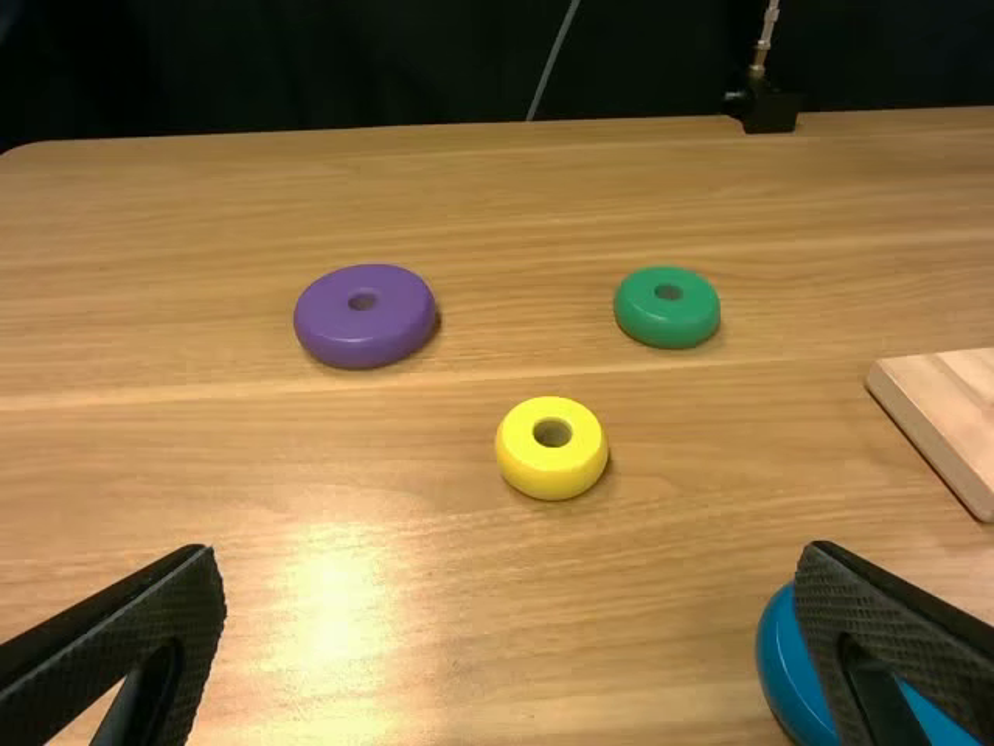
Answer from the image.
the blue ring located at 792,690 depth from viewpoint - 18.1 cm
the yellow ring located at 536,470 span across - 4.6 cm
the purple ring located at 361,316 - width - 7.5 cm
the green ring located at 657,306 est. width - 5.6 cm
